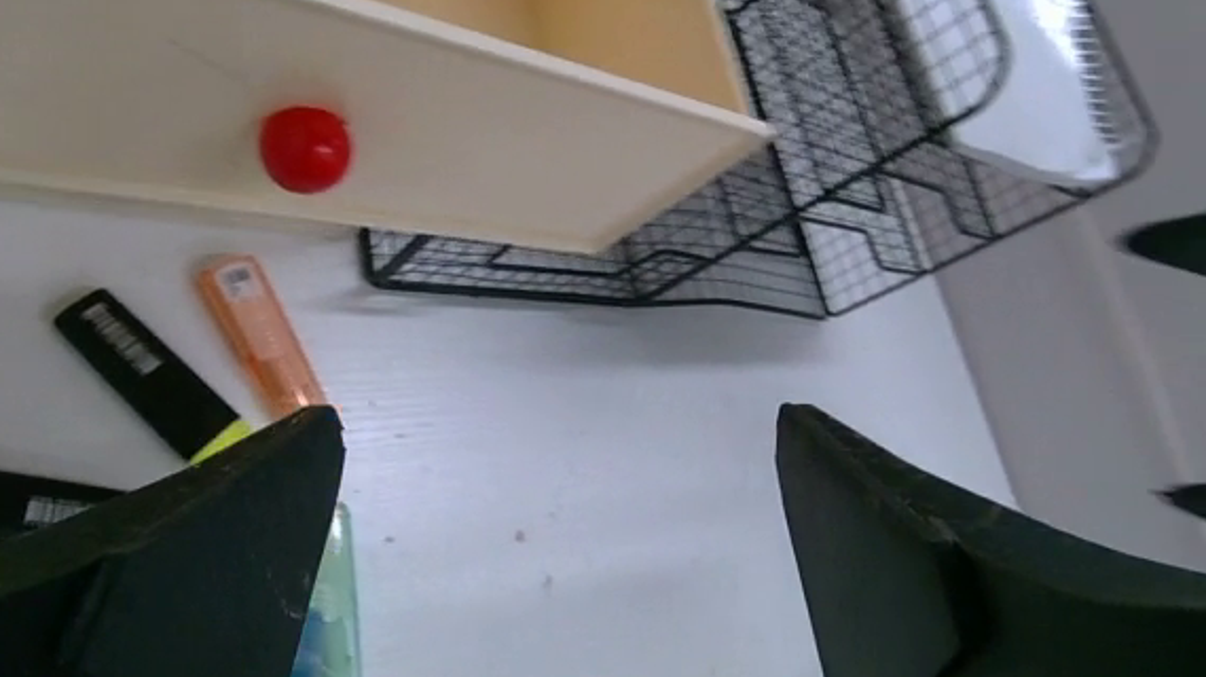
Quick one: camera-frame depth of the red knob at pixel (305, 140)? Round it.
roughly 7 inches
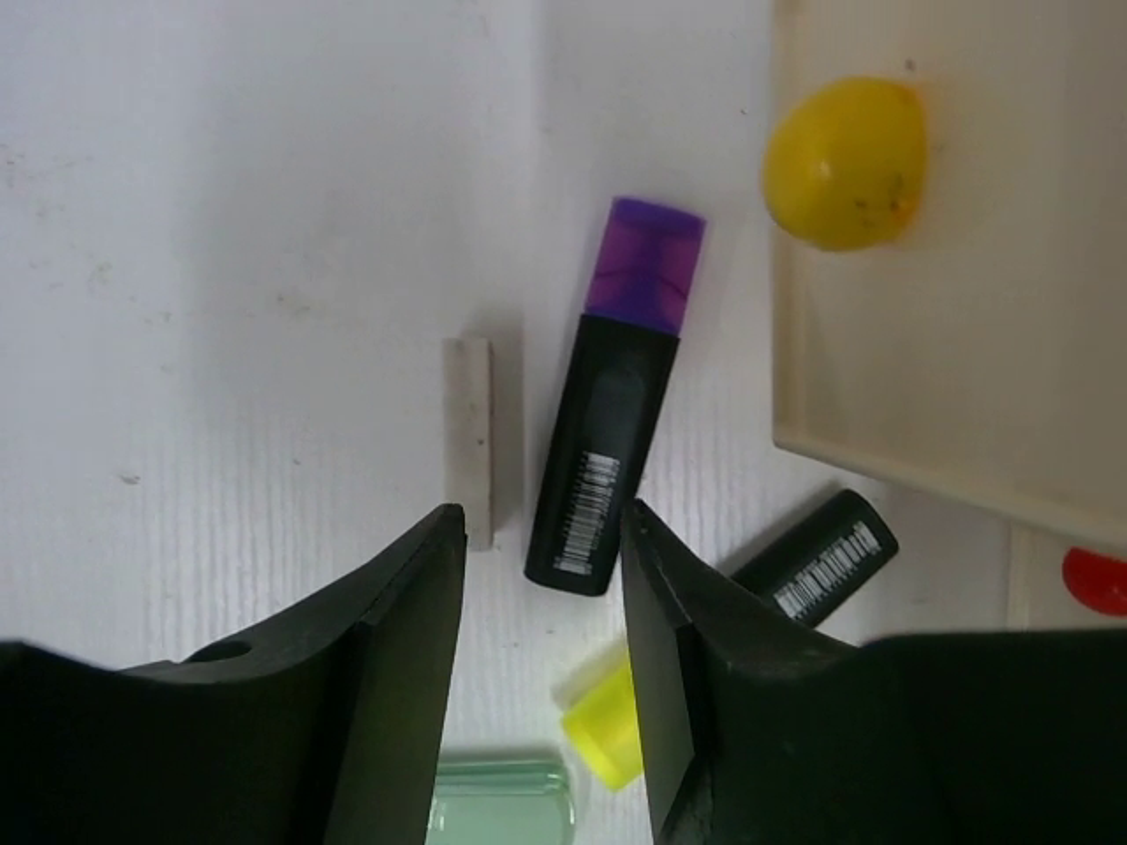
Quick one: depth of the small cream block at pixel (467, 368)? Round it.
roughly 7 inches
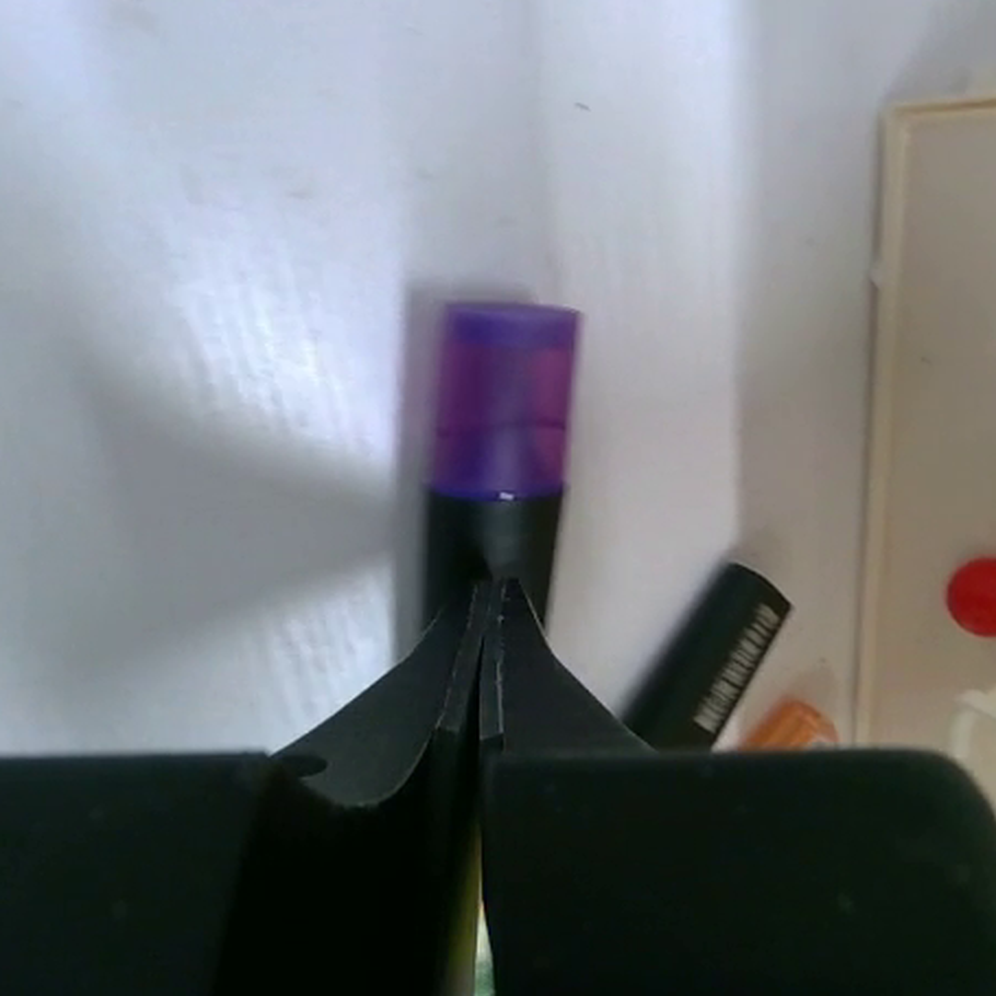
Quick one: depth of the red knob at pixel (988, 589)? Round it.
roughly 8 inches
